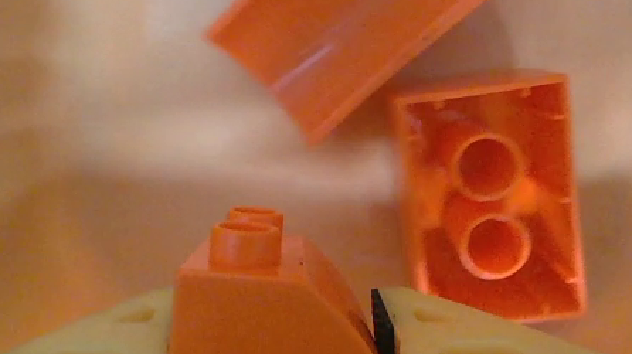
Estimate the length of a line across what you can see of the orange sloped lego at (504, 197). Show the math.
True size: about 3.2 cm
Edge pixels: (404, 206), (574, 191)
Size in the image = sqrt((574 - 404)^2 + (206 - 191)^2) = 171 px
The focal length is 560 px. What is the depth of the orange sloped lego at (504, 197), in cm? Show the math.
Depth = focal length * true size / size in the image = 560 * 3.2 / 171 = 10.5 cm
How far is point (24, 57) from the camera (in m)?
0.119
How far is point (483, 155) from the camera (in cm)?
10.9
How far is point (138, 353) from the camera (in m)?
0.068
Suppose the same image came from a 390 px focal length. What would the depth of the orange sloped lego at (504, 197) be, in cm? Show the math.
Depth = focal length * true size / size in the image = 390 * 3.2 / 171 = 7.3 cm
